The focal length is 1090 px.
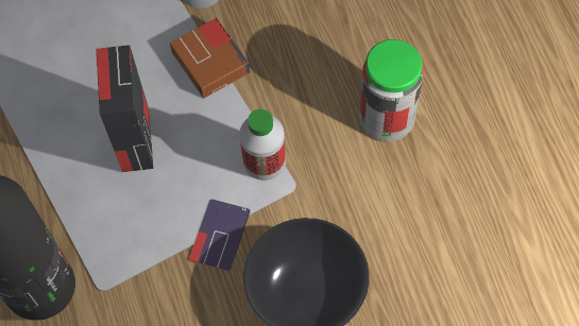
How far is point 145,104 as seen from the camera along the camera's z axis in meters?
1.394

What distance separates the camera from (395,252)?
4.429 ft

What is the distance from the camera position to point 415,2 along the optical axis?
1506 mm

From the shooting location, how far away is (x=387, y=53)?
1307mm

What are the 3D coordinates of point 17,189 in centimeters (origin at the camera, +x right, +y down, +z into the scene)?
(-28.1, 2.8, 113.2)

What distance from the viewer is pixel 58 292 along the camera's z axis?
1.287 m

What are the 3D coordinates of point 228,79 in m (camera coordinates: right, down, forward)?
(-0.080, -0.111, 1.442)

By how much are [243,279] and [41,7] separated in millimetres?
510

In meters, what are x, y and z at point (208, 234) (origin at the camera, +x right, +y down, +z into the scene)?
(-0.101, 0.089, 1.363)

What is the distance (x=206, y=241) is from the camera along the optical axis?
1.359 metres

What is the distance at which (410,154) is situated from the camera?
1407mm

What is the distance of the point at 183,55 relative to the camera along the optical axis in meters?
1.444

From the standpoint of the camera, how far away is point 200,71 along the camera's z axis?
1.433 metres
